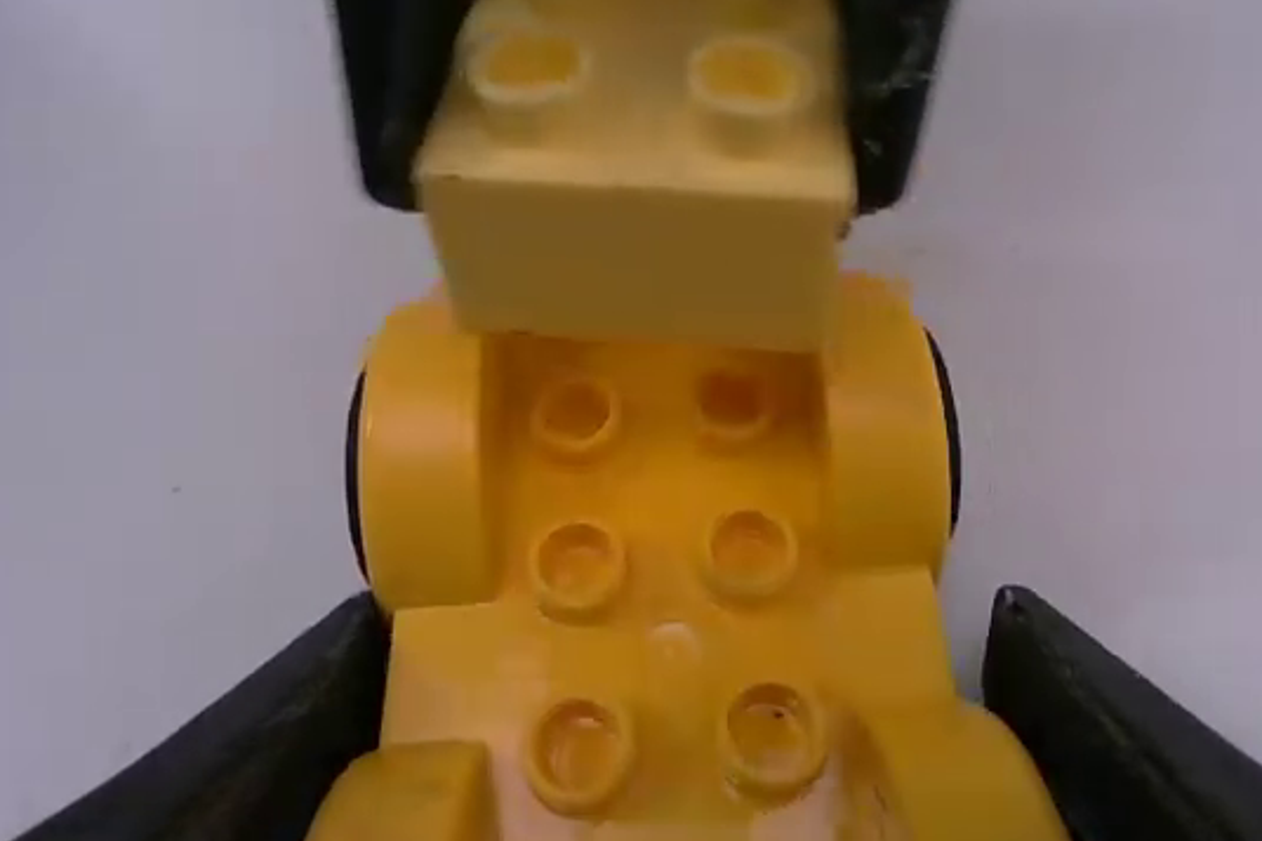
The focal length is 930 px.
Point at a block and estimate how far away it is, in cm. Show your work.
Position in the image: (639, 241)
Opposite edges: (437, 118), (849, 144)
Apparent span = √((849 − 437)² + (144 − 118)²) = 413 px
Real span ≈ 3.2 cm
Depth = focal length × real span ÷ apparent span = 930 × 3.2 ÷ 413 = 7.2 cm
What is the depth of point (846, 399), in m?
0.087
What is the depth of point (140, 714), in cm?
10.1
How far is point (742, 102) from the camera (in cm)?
6.9
